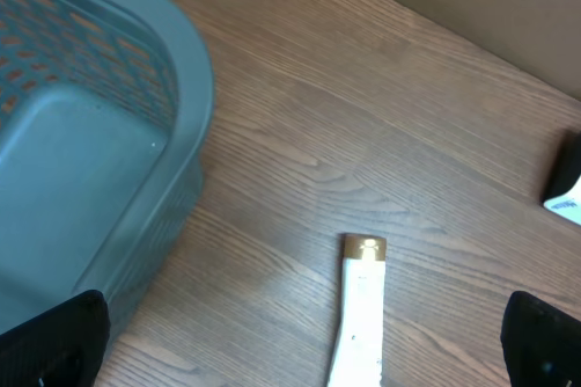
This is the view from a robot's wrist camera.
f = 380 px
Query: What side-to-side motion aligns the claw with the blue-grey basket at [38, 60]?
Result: 27.9cm to the left
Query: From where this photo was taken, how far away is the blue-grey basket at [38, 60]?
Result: 39.8cm
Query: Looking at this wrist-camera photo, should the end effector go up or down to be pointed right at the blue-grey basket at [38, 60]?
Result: up
